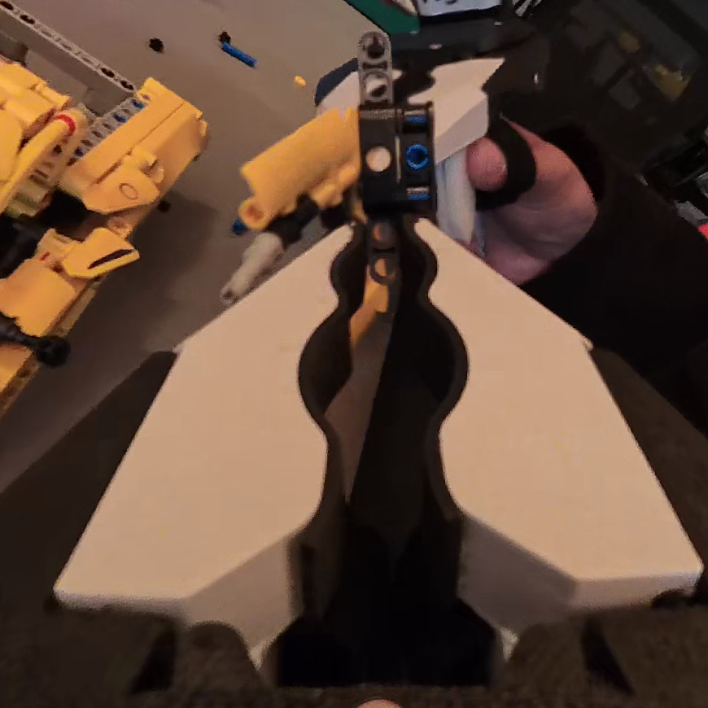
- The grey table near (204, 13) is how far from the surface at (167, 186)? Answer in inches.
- ~11.2 inches.
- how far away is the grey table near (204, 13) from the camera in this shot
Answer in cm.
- ~45.1 centimetres.
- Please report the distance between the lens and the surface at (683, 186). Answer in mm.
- ~2986 millimetres.
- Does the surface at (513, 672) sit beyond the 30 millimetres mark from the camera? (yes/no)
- Yes.
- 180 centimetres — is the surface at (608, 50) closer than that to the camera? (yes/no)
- Yes.
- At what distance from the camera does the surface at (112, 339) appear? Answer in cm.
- ~23.1 centimetres.
